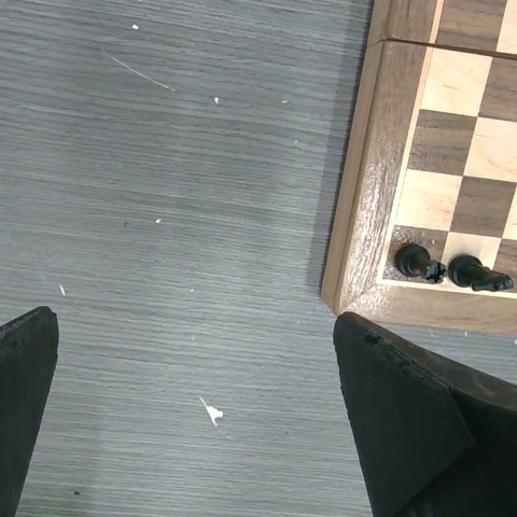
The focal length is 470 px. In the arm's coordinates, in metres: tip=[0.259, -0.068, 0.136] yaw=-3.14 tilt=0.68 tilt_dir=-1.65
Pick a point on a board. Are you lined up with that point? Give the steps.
Board: pixel (499, 140)
Going straight down, the gripper lands at: (184, 250)
Error right in the picture ~ 0.161 m
Error up in the picture ~ 0.061 m
Picture right, in the arm's axes = (cos(yaw), sin(yaw)) = (cos(-3.14), sin(-3.14)) = (-1.000, -0.002)
Picture up, in the arm's axes = (-sin(yaw), cos(yaw)) = (0.002, -1.000)
Move = error right * picture right + error up * picture up = 0.161 * (-1.000, -0.002) + 0.061 * (0.002, -1.000) = (-0.161, -0.061) m
New position = tip + move = (0.259, -0.068) + (-0.161, -0.061) = (0.098, -0.129) m
Length of the move = sqrt((-0.161)**2 + (-0.061)**2) = 0.172 m
Lined up (within 0.02 m)? 0.172 >= 0.02, so no
